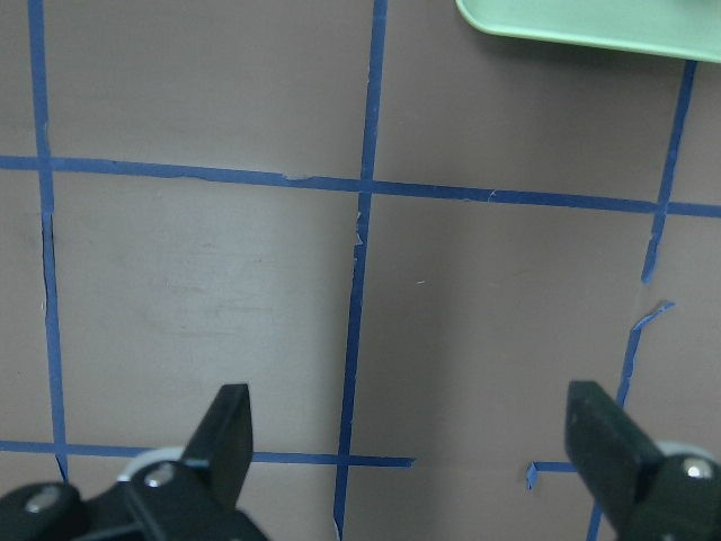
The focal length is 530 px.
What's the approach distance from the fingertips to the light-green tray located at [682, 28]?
27.6 cm
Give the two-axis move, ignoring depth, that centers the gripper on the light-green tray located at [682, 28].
21.5 cm to the right, then 16.6 cm up
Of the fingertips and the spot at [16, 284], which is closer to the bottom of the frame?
the fingertips
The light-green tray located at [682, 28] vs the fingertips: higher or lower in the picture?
higher
